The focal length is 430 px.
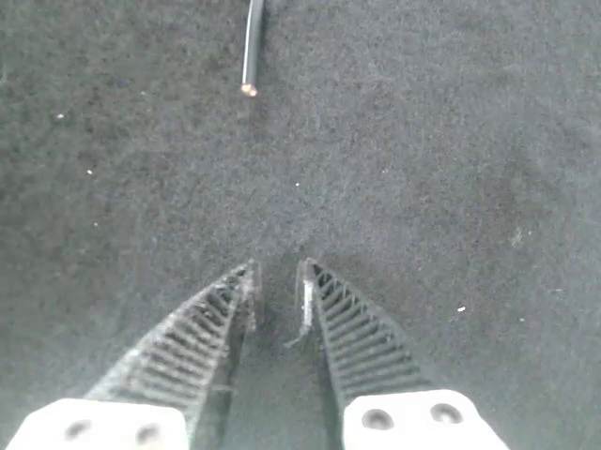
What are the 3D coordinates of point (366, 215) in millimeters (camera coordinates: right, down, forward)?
(24, -1, 144)

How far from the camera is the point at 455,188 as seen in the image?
0.150 metres

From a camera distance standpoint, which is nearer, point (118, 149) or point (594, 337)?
point (118, 149)

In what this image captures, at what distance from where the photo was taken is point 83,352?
12.7 centimetres

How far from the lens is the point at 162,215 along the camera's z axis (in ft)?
0.435

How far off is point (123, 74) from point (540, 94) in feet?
0.476

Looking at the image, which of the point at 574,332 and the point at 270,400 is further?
the point at 574,332

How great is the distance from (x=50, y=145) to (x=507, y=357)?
16.6cm

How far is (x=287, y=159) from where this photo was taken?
14.0 centimetres

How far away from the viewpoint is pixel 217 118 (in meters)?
0.136

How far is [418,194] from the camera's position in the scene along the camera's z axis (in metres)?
0.148

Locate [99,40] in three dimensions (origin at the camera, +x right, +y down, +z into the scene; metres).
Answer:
(-0.060, -0.054, 0.131)

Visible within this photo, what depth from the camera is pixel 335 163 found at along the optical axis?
14.3 centimetres

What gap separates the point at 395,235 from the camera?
0.478 ft

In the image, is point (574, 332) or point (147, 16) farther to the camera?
point (574, 332)

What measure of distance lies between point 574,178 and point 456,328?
72mm

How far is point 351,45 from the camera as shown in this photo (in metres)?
0.145

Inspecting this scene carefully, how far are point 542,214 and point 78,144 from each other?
0.521ft

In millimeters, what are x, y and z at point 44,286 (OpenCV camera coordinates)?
(-74, 20, 126)

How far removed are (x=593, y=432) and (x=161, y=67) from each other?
0.657 feet

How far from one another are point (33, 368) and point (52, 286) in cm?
2.5
